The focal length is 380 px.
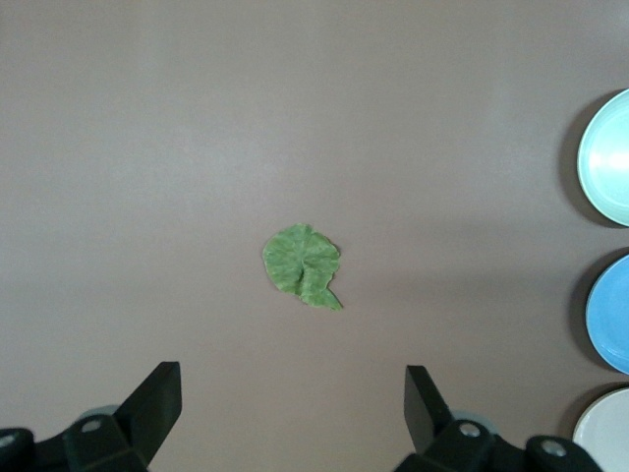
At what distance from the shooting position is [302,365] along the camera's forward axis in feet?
2.00

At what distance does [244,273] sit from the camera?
0.60 m

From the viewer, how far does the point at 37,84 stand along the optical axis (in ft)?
1.90

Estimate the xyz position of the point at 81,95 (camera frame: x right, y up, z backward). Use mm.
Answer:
(-361, 221, -577)

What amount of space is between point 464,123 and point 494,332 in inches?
12.60

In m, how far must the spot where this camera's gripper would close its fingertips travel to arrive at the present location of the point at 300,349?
0.46

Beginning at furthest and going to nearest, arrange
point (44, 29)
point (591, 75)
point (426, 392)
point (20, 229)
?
point (20, 229) → point (44, 29) → point (591, 75) → point (426, 392)

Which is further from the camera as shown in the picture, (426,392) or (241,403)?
(241,403)

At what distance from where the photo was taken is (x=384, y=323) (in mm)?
593

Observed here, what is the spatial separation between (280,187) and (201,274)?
186 mm

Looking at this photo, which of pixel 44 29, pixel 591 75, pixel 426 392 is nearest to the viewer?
pixel 426 392

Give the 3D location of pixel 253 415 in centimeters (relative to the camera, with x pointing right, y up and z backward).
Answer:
(-10.6, -28.8, -62.3)

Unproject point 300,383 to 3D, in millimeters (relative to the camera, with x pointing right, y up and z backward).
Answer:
(-28, -231, -612)

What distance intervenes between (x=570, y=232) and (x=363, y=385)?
391 millimetres

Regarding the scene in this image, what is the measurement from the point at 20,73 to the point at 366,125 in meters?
0.53

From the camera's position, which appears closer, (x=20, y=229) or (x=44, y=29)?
(x=44, y=29)

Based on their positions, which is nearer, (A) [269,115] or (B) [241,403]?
(A) [269,115]

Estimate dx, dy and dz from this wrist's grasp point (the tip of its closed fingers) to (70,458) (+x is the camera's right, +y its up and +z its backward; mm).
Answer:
(-52, 8, 70)

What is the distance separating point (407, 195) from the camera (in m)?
0.57

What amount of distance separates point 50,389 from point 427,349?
0.63 metres

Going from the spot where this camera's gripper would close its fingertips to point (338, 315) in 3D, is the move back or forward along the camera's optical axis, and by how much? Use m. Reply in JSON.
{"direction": "forward", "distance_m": 0.431}

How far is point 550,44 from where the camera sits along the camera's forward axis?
0.53 metres

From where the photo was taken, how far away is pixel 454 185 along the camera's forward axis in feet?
1.84

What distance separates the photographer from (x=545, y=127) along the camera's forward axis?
0.55m

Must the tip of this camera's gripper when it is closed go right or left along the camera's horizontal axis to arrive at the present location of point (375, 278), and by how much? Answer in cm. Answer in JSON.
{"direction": "right", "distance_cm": 10.0}

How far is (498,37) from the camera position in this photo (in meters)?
0.54

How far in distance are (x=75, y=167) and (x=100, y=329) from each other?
0.26m
